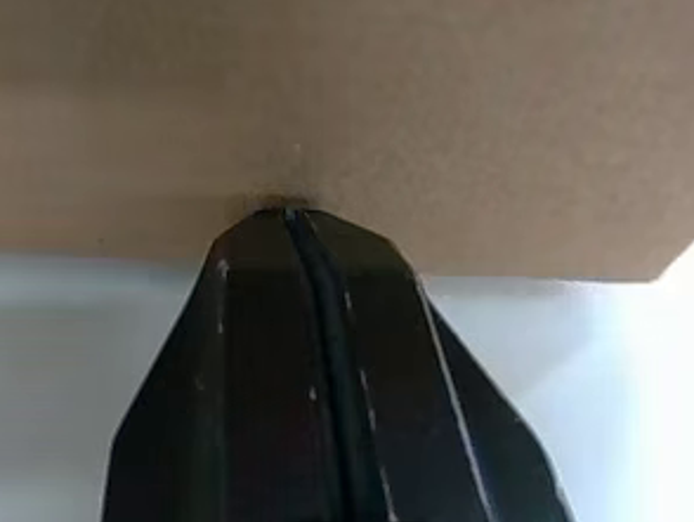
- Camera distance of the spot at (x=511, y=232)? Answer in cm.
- It's about 9.8cm away.
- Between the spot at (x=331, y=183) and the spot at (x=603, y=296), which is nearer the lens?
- The spot at (x=331, y=183), it seems.
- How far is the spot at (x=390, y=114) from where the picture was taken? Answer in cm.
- 8.1cm.
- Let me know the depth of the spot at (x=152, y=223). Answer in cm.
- 9.0cm or so.
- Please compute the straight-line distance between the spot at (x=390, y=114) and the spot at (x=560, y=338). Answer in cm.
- Roughly 4.4cm.
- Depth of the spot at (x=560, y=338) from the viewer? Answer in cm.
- It's 11.3cm away.
